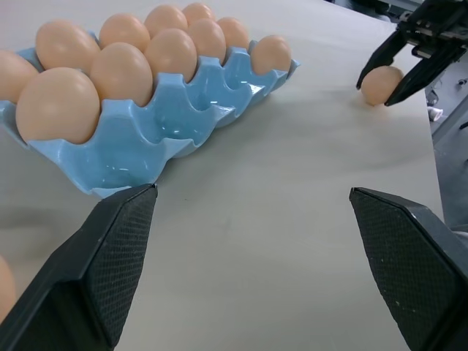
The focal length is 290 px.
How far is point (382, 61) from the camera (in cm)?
30.0
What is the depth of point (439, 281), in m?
0.061
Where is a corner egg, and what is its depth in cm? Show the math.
Location: (122, 27)
Edges: (101, 29), (148, 33)
Span in pixels = √((148 − 101)² + (33 − 29)²) = 47 px
Physical span ≈ 3.2 cm
Depth = focal length × physical span / span in pixels = 290 × 3.2 / 47 = 19.7 cm
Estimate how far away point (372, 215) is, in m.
0.088
